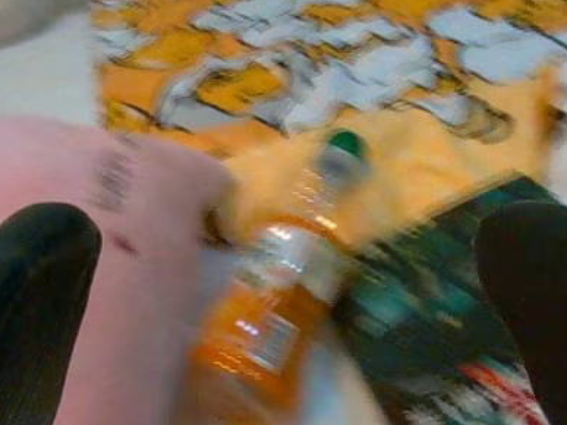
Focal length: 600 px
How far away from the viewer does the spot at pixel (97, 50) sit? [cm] 81.4
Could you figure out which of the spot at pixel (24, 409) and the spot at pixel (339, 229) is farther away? spot at pixel (339, 229)
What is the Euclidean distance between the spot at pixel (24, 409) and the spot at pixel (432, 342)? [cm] 24.0
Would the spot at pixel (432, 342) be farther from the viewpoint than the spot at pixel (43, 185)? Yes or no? yes
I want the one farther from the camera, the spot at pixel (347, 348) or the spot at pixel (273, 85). spot at pixel (273, 85)
